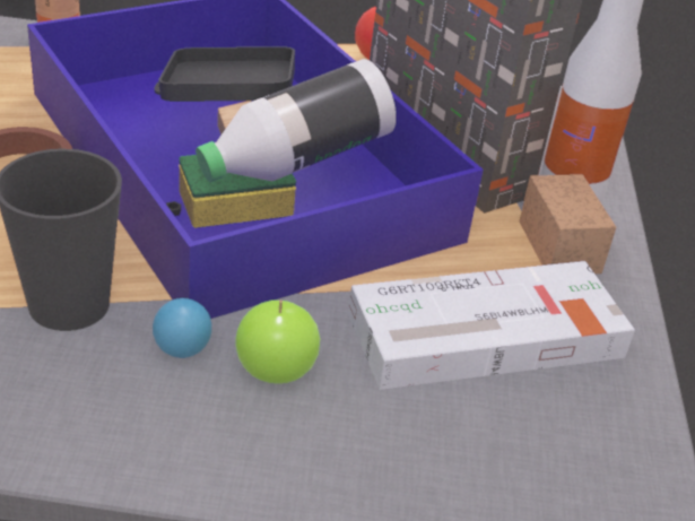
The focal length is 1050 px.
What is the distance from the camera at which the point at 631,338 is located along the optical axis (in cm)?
79.2

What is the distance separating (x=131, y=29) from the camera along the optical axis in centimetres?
104.2

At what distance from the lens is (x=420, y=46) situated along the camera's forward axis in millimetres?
951

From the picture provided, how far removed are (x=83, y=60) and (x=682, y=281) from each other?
1.578 meters

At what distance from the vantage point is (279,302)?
2.351ft

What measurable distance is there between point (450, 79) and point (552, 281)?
217mm

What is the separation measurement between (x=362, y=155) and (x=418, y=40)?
120mm

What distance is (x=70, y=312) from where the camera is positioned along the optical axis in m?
0.754

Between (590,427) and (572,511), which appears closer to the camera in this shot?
(572,511)

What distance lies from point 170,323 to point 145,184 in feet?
0.408

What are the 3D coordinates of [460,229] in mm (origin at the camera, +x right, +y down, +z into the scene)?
(95, -26, 887)

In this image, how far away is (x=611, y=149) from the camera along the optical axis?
0.906 m

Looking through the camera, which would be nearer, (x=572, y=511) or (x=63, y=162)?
(x=572, y=511)

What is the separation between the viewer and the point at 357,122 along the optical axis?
85.1 centimetres

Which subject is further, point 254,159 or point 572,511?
point 254,159

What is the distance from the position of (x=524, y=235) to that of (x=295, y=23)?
0.335m

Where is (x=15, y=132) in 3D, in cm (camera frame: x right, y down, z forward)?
(-29.9, -11.5, 93.0)

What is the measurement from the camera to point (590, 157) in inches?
35.62

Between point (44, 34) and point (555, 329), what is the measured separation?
0.563 m

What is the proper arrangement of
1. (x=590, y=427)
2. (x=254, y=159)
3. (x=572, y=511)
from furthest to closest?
(x=254, y=159) > (x=590, y=427) > (x=572, y=511)

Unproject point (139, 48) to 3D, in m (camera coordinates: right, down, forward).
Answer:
(-0.212, -0.217, 1.059)

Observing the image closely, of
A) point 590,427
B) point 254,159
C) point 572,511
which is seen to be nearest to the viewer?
point 572,511

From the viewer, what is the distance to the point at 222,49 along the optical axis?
3.261ft
